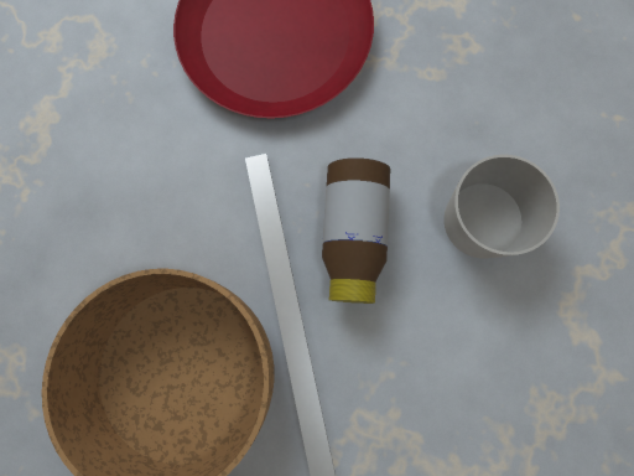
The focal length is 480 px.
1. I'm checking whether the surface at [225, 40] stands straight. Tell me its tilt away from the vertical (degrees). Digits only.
90
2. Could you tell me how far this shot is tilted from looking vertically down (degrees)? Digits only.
10
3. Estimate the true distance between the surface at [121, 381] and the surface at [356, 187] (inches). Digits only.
8.0
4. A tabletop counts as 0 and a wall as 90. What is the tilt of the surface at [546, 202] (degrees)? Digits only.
85
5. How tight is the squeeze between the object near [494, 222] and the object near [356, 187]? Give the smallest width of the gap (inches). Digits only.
1.5
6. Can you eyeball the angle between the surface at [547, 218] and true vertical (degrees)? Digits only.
5
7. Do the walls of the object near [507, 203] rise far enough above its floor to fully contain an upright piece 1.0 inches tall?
Yep.
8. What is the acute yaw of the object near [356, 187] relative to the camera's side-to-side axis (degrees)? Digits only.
86
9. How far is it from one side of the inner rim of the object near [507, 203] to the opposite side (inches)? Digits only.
2.3
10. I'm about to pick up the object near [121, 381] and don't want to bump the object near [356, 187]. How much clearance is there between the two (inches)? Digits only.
1.8
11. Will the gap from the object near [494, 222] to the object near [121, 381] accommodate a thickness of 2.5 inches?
Yep.
